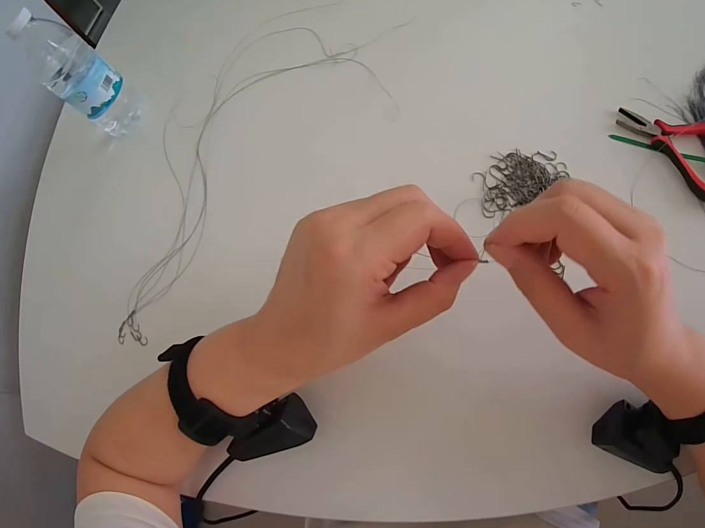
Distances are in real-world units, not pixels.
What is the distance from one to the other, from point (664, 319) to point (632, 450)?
0.113m

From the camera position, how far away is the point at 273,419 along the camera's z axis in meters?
0.241

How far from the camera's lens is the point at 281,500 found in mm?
280

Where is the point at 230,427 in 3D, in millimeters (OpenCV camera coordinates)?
(-77, 98, 215)

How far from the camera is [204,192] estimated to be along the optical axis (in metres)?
0.341

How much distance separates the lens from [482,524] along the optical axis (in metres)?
0.267

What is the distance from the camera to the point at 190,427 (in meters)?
0.209

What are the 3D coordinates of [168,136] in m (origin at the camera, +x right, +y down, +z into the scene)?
(-0.199, -0.132, 0.368)

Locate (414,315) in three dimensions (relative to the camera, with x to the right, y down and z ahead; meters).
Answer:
(0.031, 0.026, 0.192)

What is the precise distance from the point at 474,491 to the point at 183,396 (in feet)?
0.748

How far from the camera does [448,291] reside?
19.5cm

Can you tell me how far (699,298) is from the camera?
21.5 centimetres

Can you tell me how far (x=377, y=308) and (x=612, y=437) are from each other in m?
0.173

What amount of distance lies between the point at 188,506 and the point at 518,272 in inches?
46.84

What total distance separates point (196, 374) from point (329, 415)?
102mm

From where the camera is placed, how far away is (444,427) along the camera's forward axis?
257mm

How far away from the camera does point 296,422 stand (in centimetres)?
24.0
